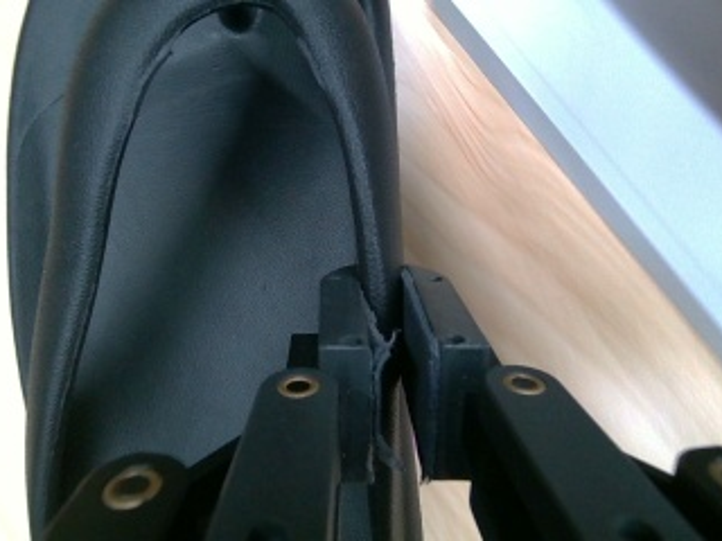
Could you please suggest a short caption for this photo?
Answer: Gripper holding the edge of footwear
distance from camera to the flip-flop @ [179, 226]? Round it. Use a full sentence.
Answer: The flip-flop @ [179, 226] has a depth from the camera of 0.15 m.
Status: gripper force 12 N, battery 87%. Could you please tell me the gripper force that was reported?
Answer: 12 N
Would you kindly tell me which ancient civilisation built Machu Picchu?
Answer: The Inca
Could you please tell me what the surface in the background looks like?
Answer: Light wood grain
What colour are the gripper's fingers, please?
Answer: Black
